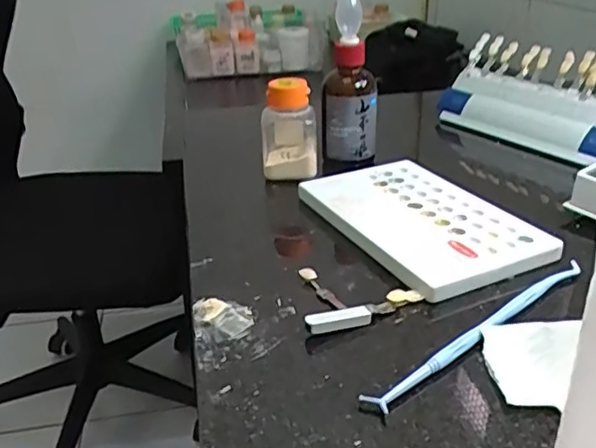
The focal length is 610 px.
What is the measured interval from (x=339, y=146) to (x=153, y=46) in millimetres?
1099

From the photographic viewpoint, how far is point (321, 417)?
0.249m

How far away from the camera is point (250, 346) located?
11.47 inches

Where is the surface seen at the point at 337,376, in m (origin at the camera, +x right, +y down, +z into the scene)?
(0.018, 0.068, 0.271)

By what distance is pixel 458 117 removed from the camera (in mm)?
573

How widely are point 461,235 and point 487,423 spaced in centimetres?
13.8

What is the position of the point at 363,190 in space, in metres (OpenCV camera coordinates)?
(0.045, -0.023, 0.422)

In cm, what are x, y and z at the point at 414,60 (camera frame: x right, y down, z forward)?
(19.7, -27.7, 103.3)

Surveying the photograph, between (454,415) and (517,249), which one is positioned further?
(517,249)

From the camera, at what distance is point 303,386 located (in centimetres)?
26.6

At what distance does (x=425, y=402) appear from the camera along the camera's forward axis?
255 millimetres

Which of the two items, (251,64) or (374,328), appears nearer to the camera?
(374,328)

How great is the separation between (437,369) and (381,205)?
5.92 inches

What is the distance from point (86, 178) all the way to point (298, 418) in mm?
1185

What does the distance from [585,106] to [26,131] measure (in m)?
1.310

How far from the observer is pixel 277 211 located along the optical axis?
48.1 cm

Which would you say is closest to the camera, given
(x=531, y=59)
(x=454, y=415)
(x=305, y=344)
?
(x=454, y=415)

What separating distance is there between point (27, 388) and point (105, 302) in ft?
1.494

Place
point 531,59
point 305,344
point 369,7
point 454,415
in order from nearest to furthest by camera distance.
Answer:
point 454,415, point 305,344, point 531,59, point 369,7

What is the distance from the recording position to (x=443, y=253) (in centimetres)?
34.4

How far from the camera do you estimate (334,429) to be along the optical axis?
0.244 meters

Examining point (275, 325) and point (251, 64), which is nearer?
point (275, 325)

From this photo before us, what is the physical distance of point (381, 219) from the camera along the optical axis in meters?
0.379
